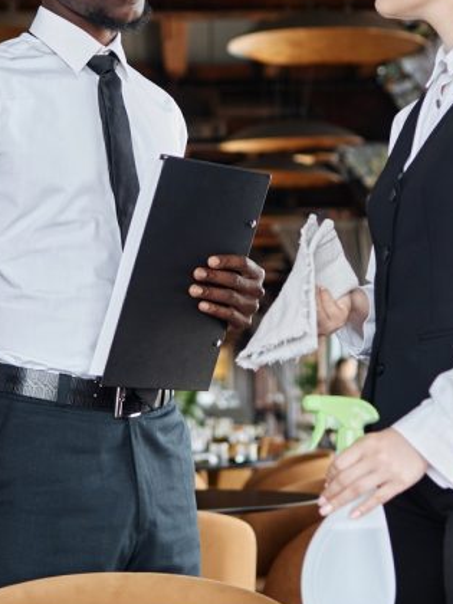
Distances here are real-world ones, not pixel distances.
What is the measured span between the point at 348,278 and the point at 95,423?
41 centimetres

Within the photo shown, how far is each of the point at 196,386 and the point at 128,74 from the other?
546 mm

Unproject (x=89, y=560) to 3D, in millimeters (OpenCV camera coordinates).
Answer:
(-184, 349, 1882)

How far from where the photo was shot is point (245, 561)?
3.43m

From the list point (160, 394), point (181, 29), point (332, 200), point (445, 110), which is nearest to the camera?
point (445, 110)

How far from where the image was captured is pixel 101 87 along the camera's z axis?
2.08 metres

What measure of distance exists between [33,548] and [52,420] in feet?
0.57

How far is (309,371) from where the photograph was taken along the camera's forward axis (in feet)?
73.6

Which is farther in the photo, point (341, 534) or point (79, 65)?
point (79, 65)

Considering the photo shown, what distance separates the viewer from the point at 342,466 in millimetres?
1388

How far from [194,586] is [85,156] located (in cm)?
67

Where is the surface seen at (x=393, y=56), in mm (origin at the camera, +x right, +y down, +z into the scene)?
(857, -1260, 7072)

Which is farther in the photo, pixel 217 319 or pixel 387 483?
pixel 217 319

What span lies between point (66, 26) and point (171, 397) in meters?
0.59

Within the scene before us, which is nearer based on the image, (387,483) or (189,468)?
(387,483)

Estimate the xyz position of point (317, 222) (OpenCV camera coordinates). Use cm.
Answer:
(11, -10, 171)

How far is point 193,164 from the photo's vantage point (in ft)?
5.73

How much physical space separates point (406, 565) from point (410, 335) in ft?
0.87

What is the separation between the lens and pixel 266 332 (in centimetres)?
166

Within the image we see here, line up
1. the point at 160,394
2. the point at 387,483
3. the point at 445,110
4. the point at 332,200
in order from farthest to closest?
the point at 332,200
the point at 160,394
the point at 445,110
the point at 387,483

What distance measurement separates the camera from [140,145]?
2.15m

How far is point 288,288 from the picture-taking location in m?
1.69

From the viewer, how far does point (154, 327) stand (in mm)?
1874
